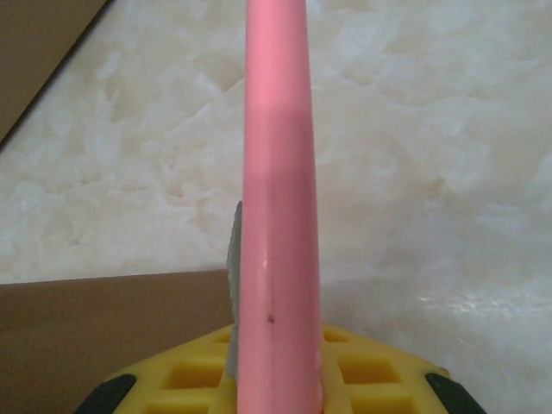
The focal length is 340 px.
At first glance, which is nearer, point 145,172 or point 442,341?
point 442,341

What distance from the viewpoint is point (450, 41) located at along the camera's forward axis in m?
0.187

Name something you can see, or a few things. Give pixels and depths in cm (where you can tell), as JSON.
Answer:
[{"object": "pink cutter", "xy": [276, 172], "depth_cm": 5.6}, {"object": "thin grey blade", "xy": [233, 259]}]

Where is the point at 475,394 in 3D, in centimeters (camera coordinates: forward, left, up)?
(15.6, -9.3, -8.5)

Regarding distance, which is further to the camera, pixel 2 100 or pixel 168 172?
pixel 2 100

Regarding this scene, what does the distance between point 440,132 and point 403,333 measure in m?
0.107

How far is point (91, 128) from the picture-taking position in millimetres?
252

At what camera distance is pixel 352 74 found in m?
0.201

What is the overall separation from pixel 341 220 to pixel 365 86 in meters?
0.080

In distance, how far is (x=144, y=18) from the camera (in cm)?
25.7

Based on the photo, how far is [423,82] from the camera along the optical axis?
0.188 m

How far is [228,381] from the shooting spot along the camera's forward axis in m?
0.062

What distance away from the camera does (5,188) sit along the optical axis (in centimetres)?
26.8

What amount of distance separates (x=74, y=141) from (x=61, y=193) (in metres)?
0.041

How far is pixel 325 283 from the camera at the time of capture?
18.4cm

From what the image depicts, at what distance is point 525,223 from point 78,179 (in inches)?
11.03

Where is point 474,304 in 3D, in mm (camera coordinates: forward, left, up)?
(162, -96, -45)
